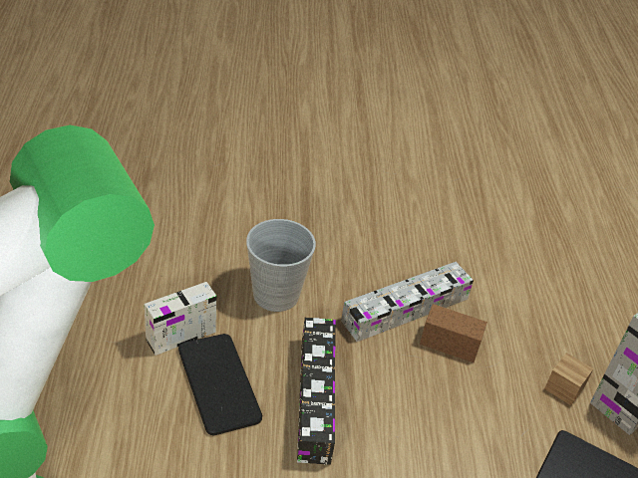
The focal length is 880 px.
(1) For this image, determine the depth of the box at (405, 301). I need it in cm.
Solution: 117.8 centimeters.
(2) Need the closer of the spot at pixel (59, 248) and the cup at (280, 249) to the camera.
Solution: The spot at pixel (59, 248).
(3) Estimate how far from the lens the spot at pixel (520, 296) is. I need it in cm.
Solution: 126.3 centimeters.
